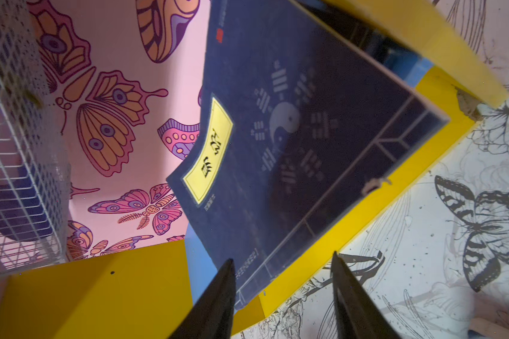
**Question:** Tell me whether the yellow label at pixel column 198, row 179 is left or right of the end effector. Return JSON.
**Answer:** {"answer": "left"}

**Question:** Which ways, and how much each, should the gripper shift so its fingertips land on the navy book, in inches? Return JSON. Count left and down and forward as positive.
**Answer:** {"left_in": -0.1, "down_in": -1.8, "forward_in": 1.4}

**Question:** How far is the yellow label beyond where the jaws currently end, along the gripper axis, in inches? Return JSON.
**Answer:** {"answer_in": 3.8}

